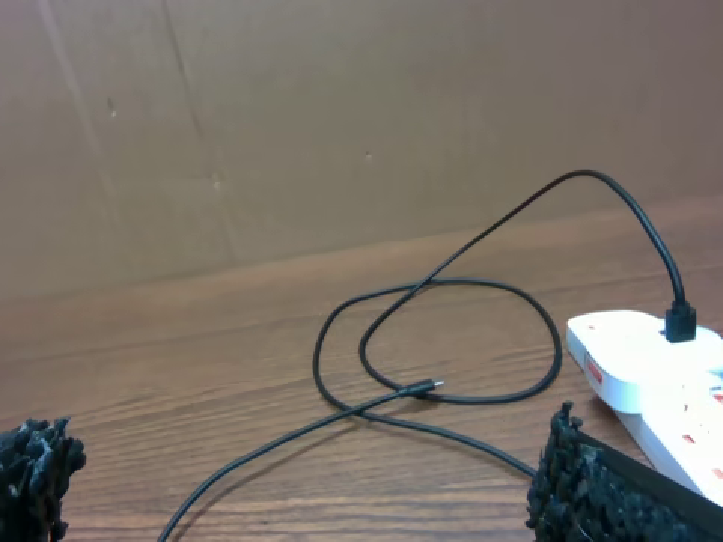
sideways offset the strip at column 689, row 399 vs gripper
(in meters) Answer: right: 0.21
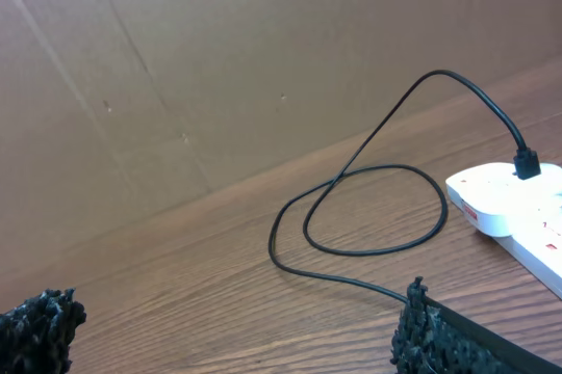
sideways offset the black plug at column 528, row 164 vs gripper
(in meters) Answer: right: 0.22
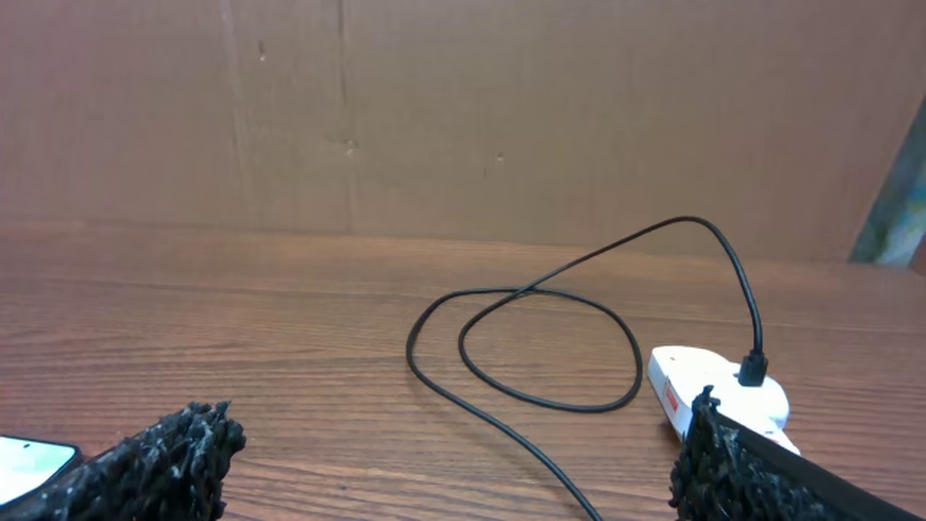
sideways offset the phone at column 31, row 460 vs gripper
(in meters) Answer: left: 0.27
